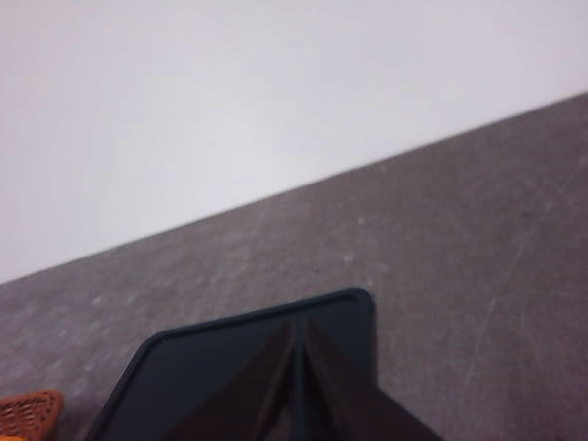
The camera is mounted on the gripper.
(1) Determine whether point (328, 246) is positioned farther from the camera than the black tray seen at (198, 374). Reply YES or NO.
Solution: YES
